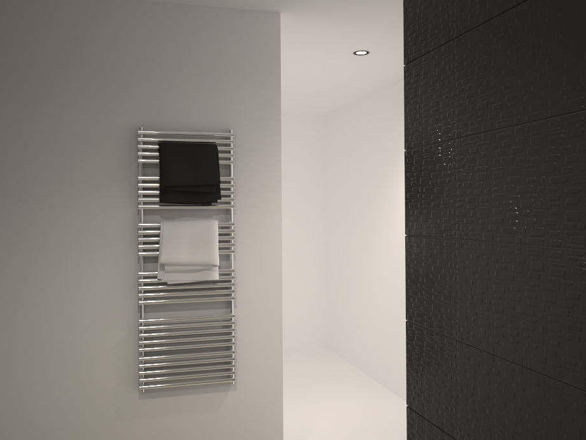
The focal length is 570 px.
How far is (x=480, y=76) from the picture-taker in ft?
4.81

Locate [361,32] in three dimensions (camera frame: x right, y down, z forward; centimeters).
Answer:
(40, -110, 331)

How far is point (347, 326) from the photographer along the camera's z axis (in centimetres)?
565

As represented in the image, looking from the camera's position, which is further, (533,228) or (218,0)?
(218,0)

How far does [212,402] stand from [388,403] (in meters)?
2.00

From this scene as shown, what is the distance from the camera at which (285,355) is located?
19.3 ft

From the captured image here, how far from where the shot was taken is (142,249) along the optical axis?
2.76 metres

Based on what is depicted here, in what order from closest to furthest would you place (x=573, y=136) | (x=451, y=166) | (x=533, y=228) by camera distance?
(x=573, y=136), (x=533, y=228), (x=451, y=166)

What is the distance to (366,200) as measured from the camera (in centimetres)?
515

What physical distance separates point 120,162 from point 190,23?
2.57 feet

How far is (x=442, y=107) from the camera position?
1645 millimetres

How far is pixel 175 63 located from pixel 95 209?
821 mm

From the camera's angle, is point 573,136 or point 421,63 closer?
point 573,136

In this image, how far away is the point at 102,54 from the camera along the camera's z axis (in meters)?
2.71

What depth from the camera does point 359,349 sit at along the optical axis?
536 cm

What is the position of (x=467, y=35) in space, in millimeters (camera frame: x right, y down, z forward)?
(467, -495, 1522)

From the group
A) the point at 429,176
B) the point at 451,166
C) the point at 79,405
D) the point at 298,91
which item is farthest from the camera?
the point at 298,91

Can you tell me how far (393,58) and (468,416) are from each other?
286 cm

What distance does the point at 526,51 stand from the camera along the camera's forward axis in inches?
51.1

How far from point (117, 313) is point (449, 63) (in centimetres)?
195

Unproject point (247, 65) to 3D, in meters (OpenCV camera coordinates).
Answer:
(-0.23, -0.80, 2.91)

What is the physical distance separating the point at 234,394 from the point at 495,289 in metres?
1.84

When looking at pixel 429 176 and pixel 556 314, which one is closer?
pixel 556 314
